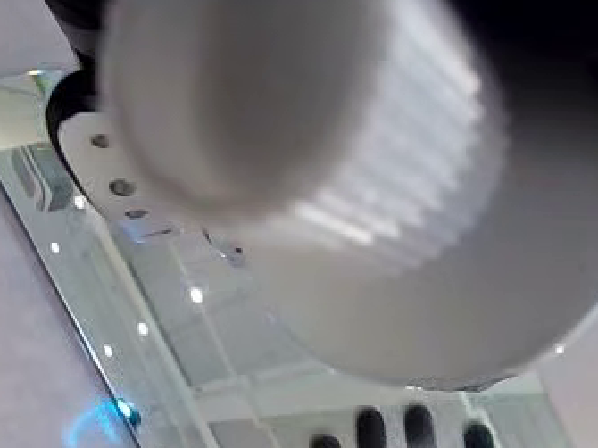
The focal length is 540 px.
Of the two, the spot at (47, 70) and the spot at (490, 348), which one is farther back?
1. the spot at (47, 70)
2. the spot at (490, 348)
1
Checking: how far is the spot at (536, 389) from my camera right now?
1. 788 mm
2. 383 mm
3. 3337 mm
4. 1622 mm
1
Say how far the spot at (47, 70) is from the spot at (122, 331).
1. 129 mm
2. 259 mm
2
Based on this photo, what's the distance between the spot at (106, 118) and the spot at (15, 295)?
1. 305 mm
2. 460 mm
3. 694 mm
2
Quick sanity check: the spot at (122, 331) more than 900 mm out from the camera?
1. No
2. Yes
1
How far is it from the spot at (527, 395) over to the spot at (536, 389)?
1. 48 mm
2. 24 mm
2
depth check: the spot at (106, 118) vs the spot at (15, 295), which is farther
1. the spot at (15, 295)
2. the spot at (106, 118)
1
